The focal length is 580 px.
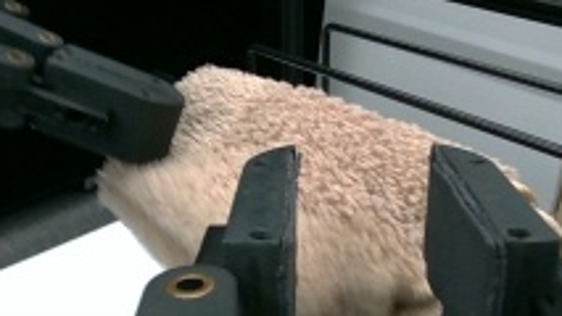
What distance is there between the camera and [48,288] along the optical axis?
1.680 ft

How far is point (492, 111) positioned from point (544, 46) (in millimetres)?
227

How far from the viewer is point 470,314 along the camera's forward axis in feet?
0.26

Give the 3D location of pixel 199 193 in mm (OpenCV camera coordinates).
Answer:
(-25, 11, 178)

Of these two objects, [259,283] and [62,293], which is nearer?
[259,283]

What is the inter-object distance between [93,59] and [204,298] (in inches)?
5.22

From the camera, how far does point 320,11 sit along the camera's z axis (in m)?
1.55

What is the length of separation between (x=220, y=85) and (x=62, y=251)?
0.41 m

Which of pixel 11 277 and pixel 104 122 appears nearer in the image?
pixel 104 122

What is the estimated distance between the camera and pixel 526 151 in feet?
4.71

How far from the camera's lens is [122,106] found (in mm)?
174

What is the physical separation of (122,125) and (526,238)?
133 mm

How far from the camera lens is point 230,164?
18.2 centimetres

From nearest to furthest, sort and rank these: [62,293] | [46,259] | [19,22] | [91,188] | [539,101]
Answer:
[19,22] → [62,293] → [46,259] → [539,101] → [91,188]

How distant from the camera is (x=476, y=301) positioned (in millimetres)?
76

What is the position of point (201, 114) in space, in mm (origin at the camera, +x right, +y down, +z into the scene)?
(-26, -15, 196)

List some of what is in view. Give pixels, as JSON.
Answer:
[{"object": "towel", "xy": [336, 156]}]

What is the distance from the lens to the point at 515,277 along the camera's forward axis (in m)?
0.07
